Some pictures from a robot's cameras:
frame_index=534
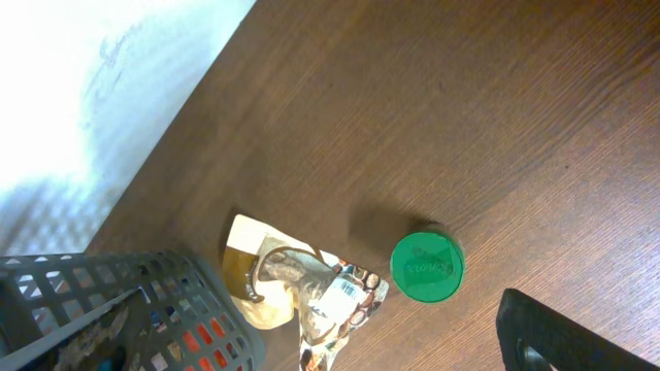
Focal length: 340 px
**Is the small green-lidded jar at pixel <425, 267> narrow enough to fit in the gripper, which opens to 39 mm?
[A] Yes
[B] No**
B

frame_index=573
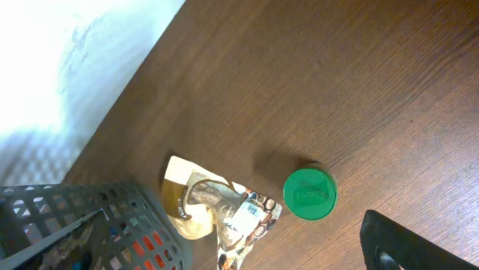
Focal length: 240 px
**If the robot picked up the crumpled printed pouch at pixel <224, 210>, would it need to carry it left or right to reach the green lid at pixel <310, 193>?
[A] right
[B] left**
A

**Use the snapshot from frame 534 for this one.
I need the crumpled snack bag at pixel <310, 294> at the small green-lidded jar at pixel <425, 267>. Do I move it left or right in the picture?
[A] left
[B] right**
B

